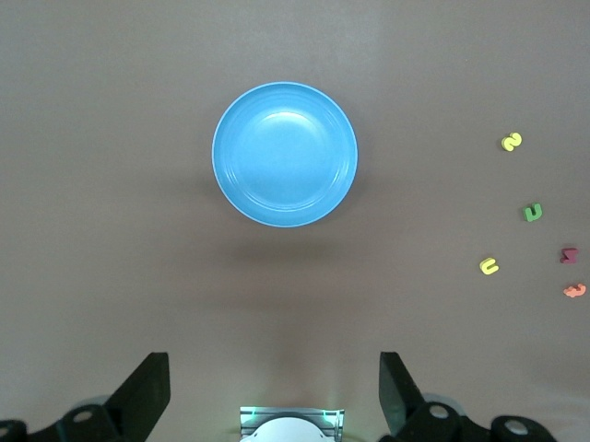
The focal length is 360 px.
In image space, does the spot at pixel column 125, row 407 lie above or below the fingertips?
below
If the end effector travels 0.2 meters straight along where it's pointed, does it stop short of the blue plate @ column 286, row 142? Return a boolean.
true
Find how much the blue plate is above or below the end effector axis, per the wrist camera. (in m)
up: 0.148 meters
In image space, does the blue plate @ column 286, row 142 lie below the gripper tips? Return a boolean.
false
